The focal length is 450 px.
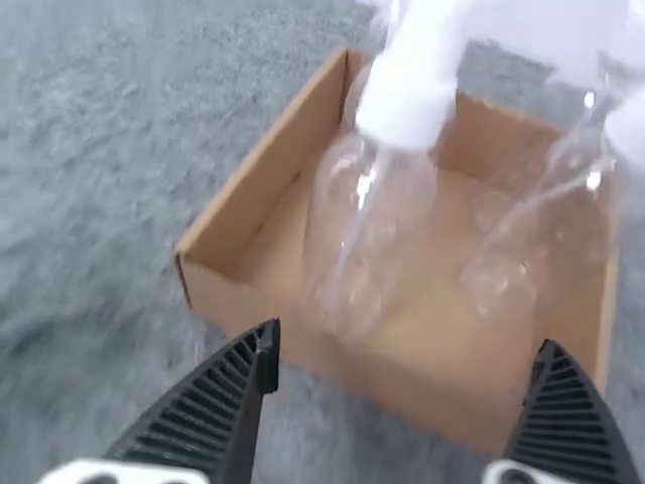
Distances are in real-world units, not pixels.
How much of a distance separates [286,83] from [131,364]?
0.631 ft

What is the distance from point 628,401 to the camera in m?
0.201

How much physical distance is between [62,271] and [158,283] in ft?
0.137

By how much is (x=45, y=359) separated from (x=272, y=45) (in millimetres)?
235

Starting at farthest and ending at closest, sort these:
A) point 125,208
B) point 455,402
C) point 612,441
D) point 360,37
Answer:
point 360,37 → point 125,208 → point 455,402 → point 612,441

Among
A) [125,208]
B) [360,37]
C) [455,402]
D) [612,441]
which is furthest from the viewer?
[360,37]

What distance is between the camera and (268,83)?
0.289m

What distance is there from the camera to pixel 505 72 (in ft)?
1.136

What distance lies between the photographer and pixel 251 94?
0.920 ft

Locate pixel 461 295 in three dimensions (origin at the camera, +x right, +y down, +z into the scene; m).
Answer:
(0.066, 0.027, 0.230)

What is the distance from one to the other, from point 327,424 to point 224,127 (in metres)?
0.170

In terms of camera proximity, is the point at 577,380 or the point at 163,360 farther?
the point at 163,360

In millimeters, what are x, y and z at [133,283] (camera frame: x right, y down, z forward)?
(-88, 18, 204)

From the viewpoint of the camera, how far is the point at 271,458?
175 mm

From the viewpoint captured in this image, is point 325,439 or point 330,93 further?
point 330,93

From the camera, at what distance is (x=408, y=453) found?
0.180m

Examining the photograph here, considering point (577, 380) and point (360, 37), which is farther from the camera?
point (360, 37)

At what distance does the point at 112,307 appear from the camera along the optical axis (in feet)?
0.647

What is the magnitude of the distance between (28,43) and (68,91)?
5.3cm

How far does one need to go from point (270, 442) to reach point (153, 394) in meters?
0.050

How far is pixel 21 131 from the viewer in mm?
239

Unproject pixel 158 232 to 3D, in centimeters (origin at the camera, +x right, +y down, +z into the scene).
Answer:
(-8.3, -0.5, 21.9)

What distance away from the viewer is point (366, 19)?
337 mm
